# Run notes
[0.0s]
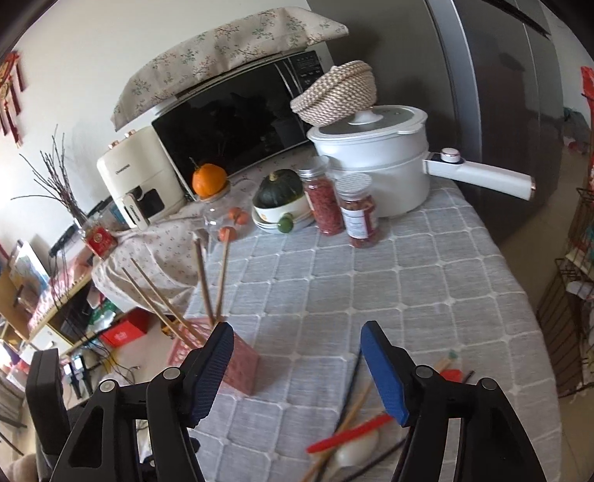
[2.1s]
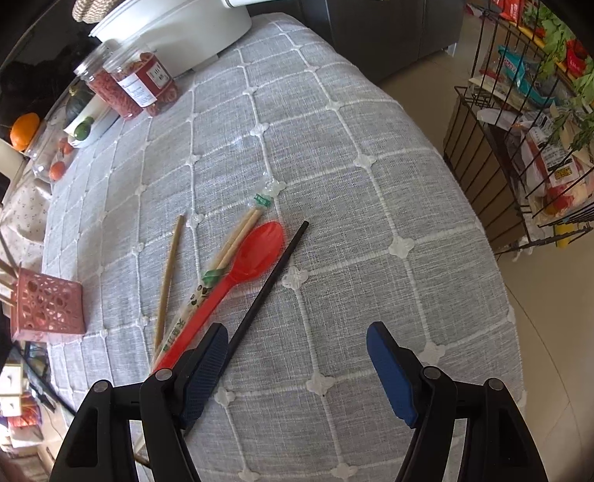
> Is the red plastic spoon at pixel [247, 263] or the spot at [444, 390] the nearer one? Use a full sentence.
In this photo, of the red plastic spoon at pixel [247, 263] and the spot at [444, 390], the one closer to the camera is the spot at [444, 390].
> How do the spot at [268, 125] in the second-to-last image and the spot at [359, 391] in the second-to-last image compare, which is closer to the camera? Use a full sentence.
Of the spot at [268, 125] in the second-to-last image and the spot at [359, 391] in the second-to-last image, the lower depth value goes to the spot at [359, 391] in the second-to-last image.
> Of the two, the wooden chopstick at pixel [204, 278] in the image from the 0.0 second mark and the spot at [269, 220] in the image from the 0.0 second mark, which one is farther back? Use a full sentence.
As for the wooden chopstick at pixel [204, 278] in the image from the 0.0 second mark and the spot at [269, 220] in the image from the 0.0 second mark, the farther away is the spot at [269, 220] in the image from the 0.0 second mark.
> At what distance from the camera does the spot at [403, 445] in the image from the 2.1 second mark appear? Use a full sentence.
The distance between the lens and the spot at [403, 445] in the image from the 2.1 second mark is 0.098m.
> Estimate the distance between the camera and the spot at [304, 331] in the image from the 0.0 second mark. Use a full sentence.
The spot at [304, 331] in the image from the 0.0 second mark has a depth from the camera of 0.323m.
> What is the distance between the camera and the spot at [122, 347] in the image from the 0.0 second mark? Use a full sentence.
Judging by eye, the spot at [122, 347] in the image from the 0.0 second mark is 0.875m from the camera.
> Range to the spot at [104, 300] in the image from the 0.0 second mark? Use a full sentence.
From the lens, the spot at [104, 300] in the image from the 0.0 second mark is about 0.698m away.
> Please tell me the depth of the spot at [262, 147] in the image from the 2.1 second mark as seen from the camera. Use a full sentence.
The spot at [262, 147] in the image from the 2.1 second mark lies at roughly 0.193m from the camera.
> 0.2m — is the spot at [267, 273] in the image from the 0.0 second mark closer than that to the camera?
no
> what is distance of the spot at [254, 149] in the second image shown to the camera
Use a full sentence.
The range from the camera to the spot at [254, 149] in the second image shown is 0.193m.
